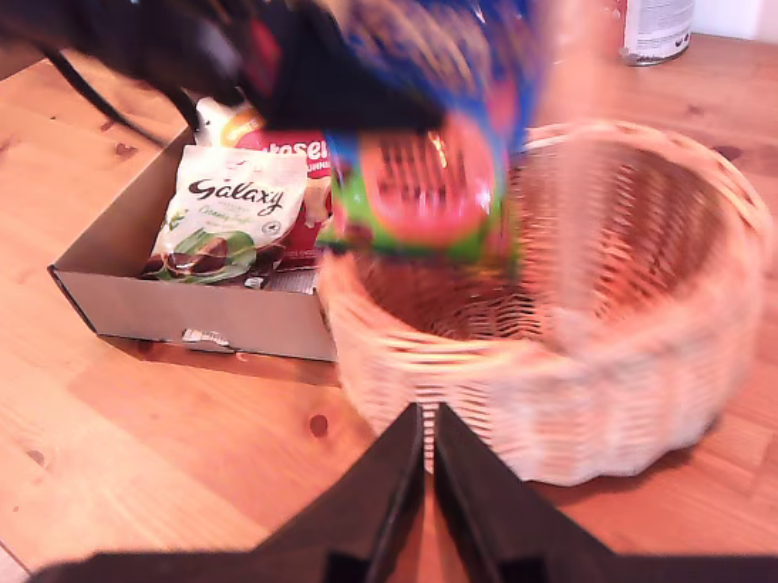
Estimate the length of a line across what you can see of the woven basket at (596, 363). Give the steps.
Physical size ≈ 21.1 cm
Opposite edges: (378, 430), (758, 198)
Size in the image = √((758 − 378)² + (430 − 198)²) = 445 px
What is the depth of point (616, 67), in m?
0.669
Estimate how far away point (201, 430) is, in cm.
40.0
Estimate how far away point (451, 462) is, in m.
0.103
